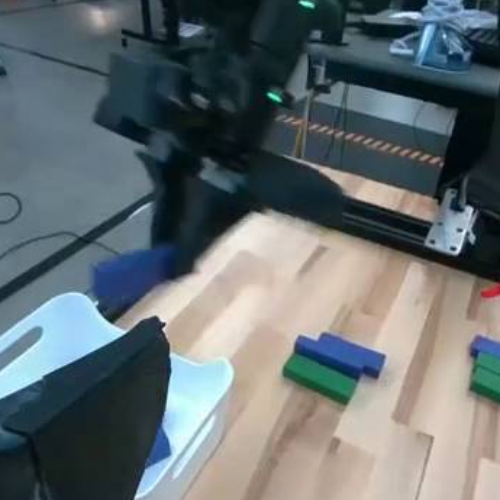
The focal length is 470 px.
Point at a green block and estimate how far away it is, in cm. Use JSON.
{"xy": [303, 370], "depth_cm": 48.0}
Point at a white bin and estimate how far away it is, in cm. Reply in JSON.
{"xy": [78, 332], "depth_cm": 45.4}
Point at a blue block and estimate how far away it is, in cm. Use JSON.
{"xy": [484, 344], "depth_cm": 53.0}
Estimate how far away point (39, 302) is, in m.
1.703
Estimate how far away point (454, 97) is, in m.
0.931
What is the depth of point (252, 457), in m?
0.416
